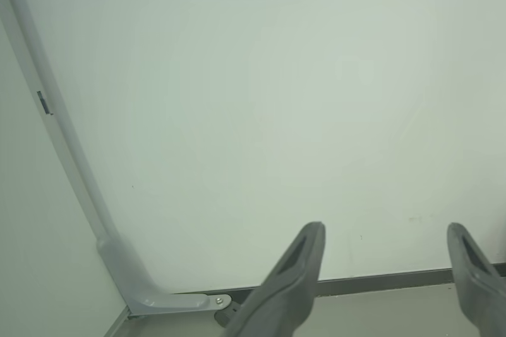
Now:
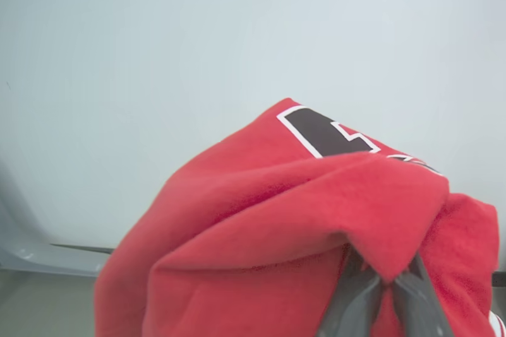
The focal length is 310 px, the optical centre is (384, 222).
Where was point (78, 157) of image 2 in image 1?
[182, 225]
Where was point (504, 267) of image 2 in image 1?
[505, 258]
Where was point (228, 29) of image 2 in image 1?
[272, 126]
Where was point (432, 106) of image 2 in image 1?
[414, 145]
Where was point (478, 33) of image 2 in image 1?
[434, 91]
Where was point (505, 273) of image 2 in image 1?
out of view
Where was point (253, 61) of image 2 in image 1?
[289, 142]
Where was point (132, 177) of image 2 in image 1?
[219, 232]
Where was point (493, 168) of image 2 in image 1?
[472, 179]
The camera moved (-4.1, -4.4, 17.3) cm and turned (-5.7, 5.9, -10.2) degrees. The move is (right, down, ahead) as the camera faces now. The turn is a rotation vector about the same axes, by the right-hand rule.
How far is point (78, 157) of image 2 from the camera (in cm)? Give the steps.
In image 1: (182, 225)
Lens distortion: too large to triangulate
Depth ≈ 42.6 cm
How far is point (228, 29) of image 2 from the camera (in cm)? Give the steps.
In image 1: (272, 126)
Lens distortion: too large to triangulate
Depth ≈ 36.6 cm
